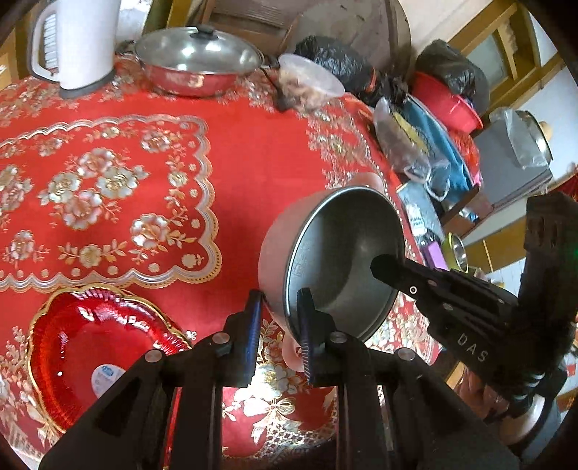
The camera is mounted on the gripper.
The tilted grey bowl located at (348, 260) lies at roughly 6.5 in from the camera.
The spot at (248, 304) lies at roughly 4.0 in from the camera.
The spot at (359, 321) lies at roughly 6.0 in from the camera.
